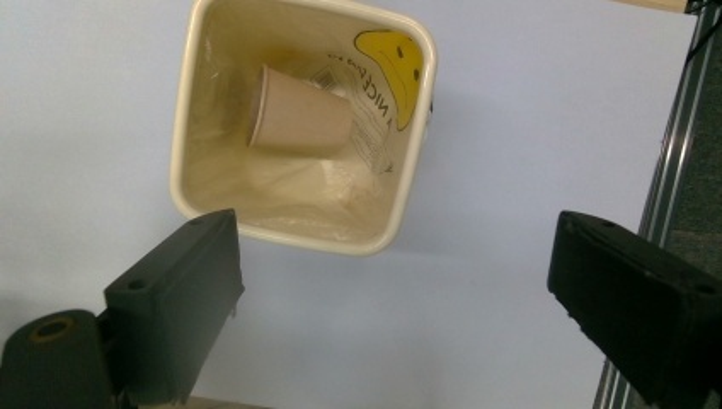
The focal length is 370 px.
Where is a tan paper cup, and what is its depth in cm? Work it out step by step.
Pixel: (302, 116)
Edges: (295, 151), (306, 84)
Apparent size = √((306 - 295)² + (151 - 84)²) = 68 px
Physical size ≈ 6.3 cm
Depth = focal length × physical size / apparent size = 370 × 6.3 / 68 = 34.3 cm
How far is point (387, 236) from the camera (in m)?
0.24
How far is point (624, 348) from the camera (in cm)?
7.4
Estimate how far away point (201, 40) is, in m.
0.23
